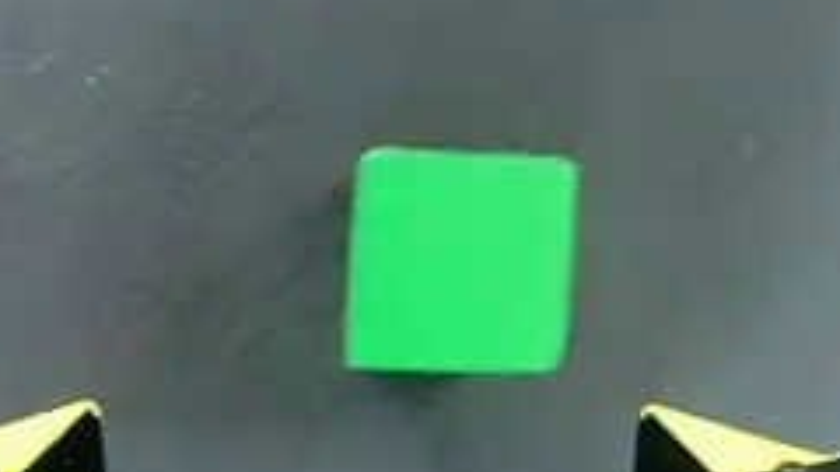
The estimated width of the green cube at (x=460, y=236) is 1.2 in.
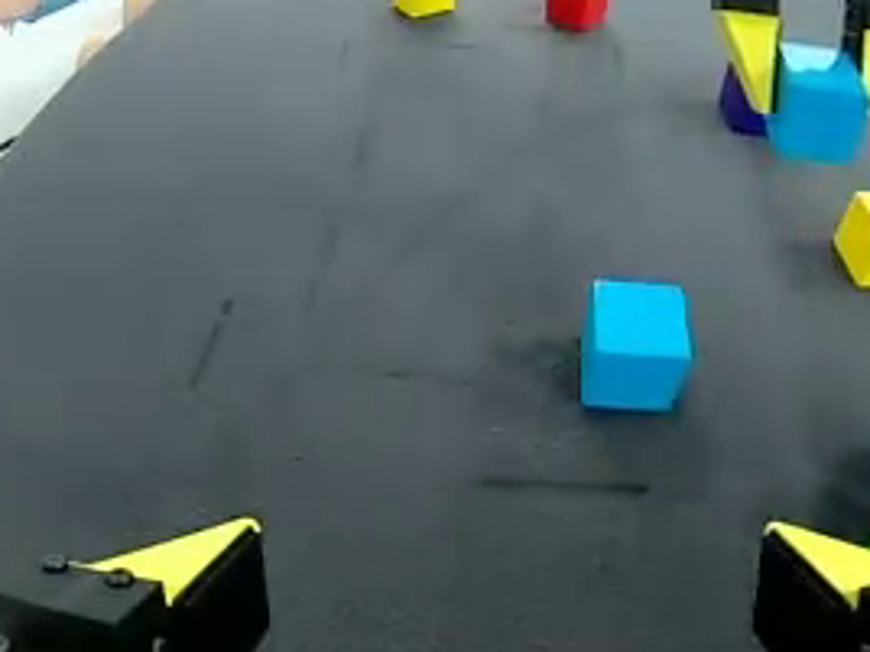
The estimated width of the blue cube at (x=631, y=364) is 1.3 in.
